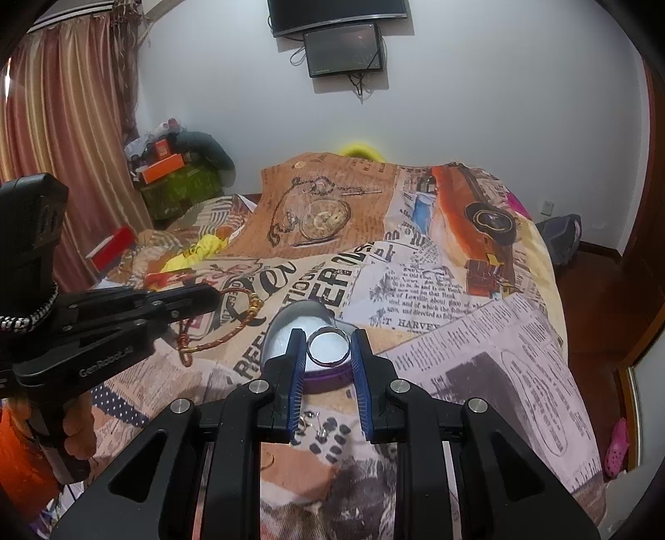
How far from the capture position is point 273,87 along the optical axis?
1204mm

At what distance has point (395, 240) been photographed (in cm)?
45.7

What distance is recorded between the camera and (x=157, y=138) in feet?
4.065

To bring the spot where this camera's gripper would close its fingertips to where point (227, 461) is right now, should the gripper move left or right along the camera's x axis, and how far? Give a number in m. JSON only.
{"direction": "left", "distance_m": 0.024}

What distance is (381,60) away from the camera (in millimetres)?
918

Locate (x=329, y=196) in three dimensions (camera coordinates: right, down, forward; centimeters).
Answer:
(1.6, -20.1, 64.5)

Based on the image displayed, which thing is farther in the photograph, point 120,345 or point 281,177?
point 281,177

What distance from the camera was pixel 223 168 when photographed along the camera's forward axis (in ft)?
5.245

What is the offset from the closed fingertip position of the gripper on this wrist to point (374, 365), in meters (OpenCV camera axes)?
(0.018, -0.002, -0.038)

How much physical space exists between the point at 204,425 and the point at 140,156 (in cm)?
195.5

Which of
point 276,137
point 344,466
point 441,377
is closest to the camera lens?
point 344,466

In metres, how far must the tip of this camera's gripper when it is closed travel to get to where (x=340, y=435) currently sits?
0.112

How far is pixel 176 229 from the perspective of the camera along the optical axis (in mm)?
1051

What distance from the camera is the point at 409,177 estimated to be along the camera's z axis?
73.7 cm

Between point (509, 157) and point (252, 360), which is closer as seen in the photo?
point (252, 360)

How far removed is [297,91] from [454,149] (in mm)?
936

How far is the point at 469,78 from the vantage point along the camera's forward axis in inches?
33.84

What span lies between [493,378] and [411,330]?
0.107 m

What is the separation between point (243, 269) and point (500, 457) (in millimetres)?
507

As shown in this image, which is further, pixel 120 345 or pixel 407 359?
pixel 407 359

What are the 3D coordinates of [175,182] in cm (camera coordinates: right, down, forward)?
(-91.8, -56.7, 132.9)

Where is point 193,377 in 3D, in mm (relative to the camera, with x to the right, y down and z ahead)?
(-140, 111, 236)

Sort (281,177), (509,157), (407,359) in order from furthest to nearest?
1. (509,157)
2. (281,177)
3. (407,359)

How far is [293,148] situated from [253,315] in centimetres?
140.4

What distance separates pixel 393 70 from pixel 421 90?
0.176 meters

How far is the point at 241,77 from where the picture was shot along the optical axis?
1.189m

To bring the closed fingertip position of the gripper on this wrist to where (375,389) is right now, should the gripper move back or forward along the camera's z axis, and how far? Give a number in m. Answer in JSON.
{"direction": "back", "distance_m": 0.051}
